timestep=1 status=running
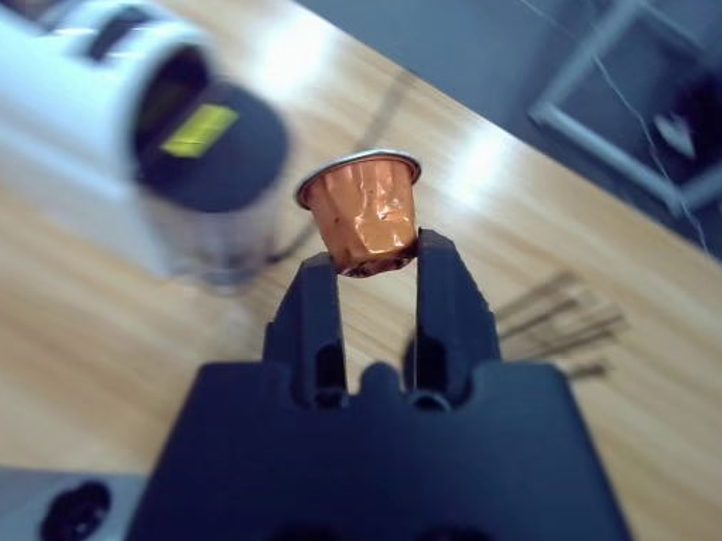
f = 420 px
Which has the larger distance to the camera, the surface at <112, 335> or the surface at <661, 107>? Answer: the surface at <661, 107>
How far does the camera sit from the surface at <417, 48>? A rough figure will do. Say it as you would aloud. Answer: one hundred seventy-two centimetres
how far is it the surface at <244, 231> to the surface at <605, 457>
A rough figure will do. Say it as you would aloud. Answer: forty-three centimetres
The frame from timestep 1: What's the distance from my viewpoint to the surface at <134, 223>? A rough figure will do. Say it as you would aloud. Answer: thirty centimetres
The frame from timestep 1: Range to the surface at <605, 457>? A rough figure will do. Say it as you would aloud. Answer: forty-three centimetres
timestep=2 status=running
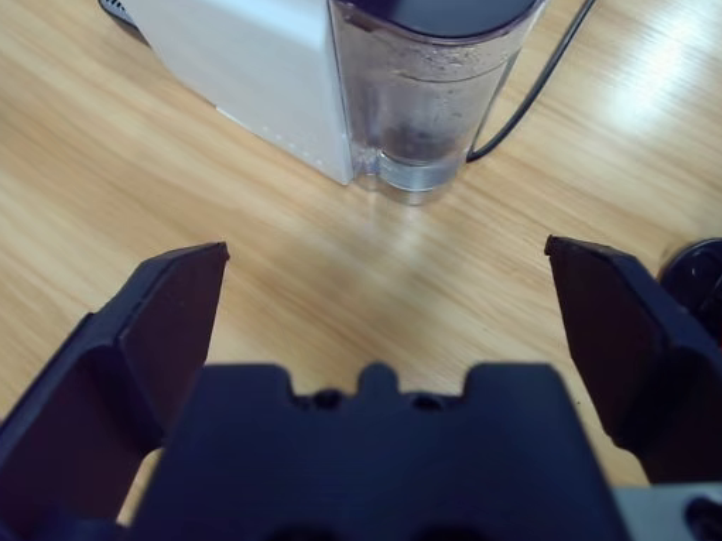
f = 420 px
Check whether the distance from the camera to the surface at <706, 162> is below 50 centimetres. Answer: yes
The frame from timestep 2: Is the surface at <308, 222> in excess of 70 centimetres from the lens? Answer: no
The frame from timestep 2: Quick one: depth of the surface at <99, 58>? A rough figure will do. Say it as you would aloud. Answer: thirty-five centimetres
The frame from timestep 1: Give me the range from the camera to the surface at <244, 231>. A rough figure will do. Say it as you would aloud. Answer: twenty-nine centimetres
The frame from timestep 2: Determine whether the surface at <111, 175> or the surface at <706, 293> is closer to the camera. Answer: the surface at <706, 293>
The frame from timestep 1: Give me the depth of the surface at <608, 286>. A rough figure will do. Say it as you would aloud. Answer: fifty-two centimetres
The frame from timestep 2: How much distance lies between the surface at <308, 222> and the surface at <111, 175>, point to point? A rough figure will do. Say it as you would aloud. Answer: sixteen centimetres
